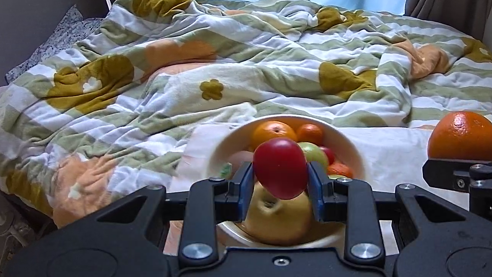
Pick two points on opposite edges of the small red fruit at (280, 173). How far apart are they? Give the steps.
True size: about 3.3 cm
Edge pixels: (274, 138), (286, 199)
Size in the image = sqrt((286 - 274)^2 + (199 - 138)^2) = 62 px
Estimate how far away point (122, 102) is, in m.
0.765
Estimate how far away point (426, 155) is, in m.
0.368
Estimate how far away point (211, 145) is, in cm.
38.8
